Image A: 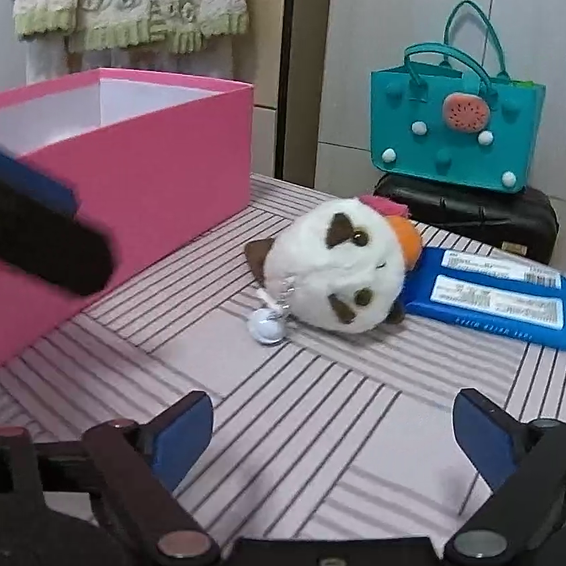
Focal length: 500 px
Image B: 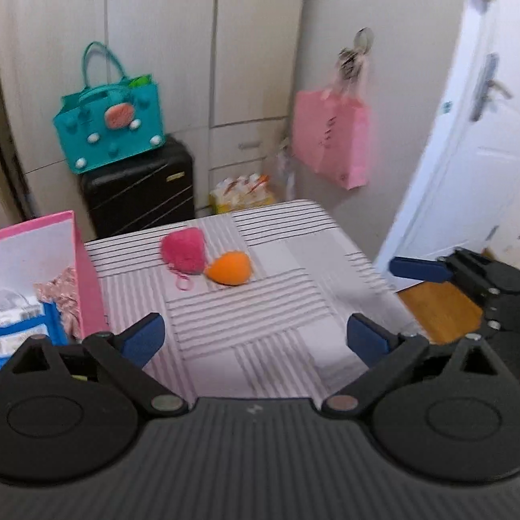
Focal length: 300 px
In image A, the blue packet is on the right.
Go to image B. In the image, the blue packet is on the left.
